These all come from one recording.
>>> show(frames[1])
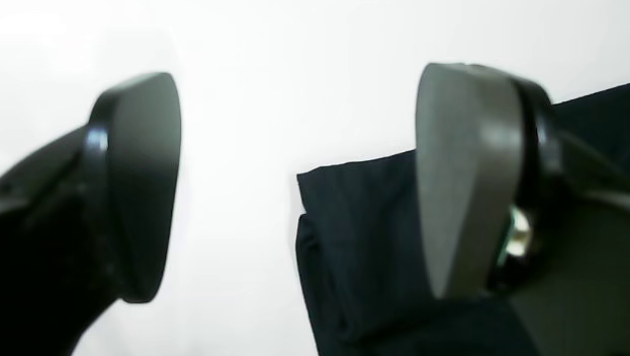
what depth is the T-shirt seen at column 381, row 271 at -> 11.4 inches.
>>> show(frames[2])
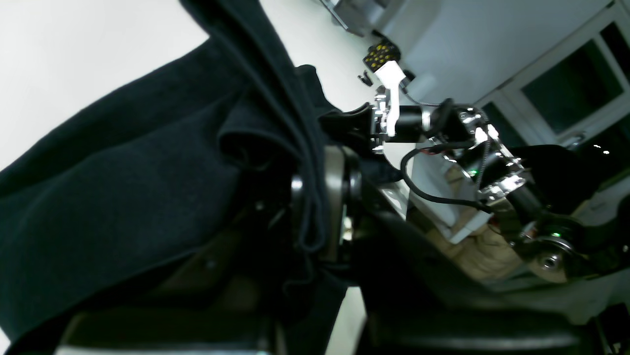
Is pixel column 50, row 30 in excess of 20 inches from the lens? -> No.
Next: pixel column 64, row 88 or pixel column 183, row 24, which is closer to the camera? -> Pixel column 64, row 88.
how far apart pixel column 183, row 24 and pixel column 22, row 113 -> 8.1 inches.
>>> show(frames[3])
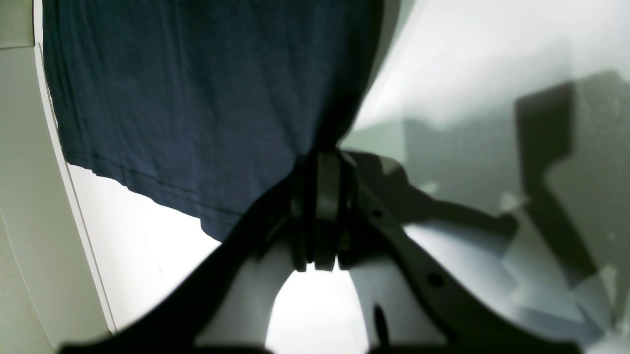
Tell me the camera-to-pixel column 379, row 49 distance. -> 3.8 inches.
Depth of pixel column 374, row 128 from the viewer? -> 4.2 inches.
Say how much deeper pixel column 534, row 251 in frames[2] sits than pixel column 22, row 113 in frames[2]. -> 7.4 inches.
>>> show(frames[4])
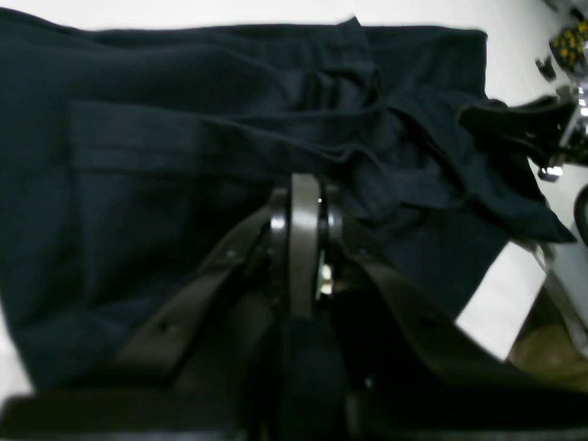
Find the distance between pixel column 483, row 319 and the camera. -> 9.9 inches.
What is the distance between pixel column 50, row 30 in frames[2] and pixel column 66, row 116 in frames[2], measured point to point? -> 3.4 inches.
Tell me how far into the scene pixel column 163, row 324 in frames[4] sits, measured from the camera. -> 2.5 inches.
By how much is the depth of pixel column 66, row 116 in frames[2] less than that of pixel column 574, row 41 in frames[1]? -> 6.2 inches.
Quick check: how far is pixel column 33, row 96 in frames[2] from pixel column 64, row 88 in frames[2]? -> 0.8 inches.
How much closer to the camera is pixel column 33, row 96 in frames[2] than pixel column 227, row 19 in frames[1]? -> 3.4 inches.
